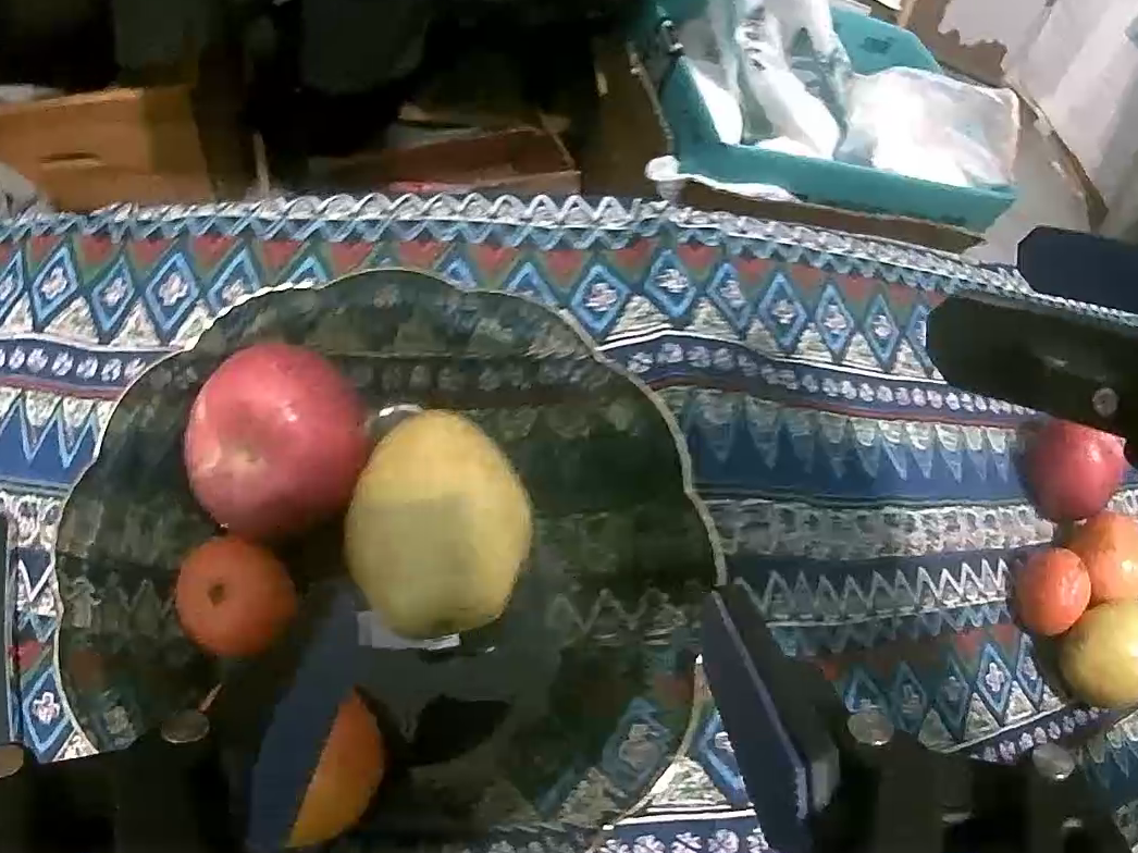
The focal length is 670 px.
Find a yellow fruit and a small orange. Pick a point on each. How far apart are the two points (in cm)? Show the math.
Yellow fruit: at (441, 524), depth ~ 21.2 cm
Small orange: at (235, 598), depth ~ 21.9 cm
Difference across the image ~ 8.3 cm
Depth difference = 21.9 - 21.2 = 0.7 cm
Distance = sqrt(difference across the image**2 + depth difference**2) = sqrt(8.3**2 + 0.7**2) = 8.3 cm
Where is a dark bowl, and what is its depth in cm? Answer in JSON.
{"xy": [526, 736], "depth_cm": 23.7}
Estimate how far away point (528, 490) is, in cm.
28.1
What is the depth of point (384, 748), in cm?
22.9
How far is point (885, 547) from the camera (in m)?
0.29
